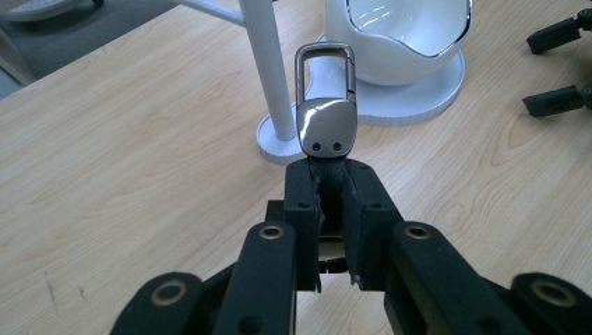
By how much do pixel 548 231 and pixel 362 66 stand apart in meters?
0.203

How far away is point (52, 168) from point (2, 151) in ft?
0.248

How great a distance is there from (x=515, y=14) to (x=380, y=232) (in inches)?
17.29

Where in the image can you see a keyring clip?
[324,116]

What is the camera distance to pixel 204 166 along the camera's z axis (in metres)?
0.301

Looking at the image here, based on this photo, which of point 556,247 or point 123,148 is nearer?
point 556,247

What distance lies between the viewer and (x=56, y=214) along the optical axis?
0.950 feet

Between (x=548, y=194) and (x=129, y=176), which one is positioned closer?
(x=548, y=194)

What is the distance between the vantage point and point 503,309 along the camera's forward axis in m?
0.050

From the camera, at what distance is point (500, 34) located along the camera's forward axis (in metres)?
0.359

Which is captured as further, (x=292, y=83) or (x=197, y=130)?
(x=292, y=83)

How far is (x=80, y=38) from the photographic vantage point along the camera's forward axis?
144.5cm

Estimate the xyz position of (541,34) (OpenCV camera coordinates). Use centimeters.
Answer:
(25.9, -14.1, 31.8)

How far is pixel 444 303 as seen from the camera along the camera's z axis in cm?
5.2

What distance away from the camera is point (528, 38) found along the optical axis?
1.071 feet

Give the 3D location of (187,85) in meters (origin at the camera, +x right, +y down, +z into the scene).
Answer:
(-0.130, -0.098, 0.362)

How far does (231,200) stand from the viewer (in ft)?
0.920

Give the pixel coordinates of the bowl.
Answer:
(401, 32)

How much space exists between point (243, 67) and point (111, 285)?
26.6 cm
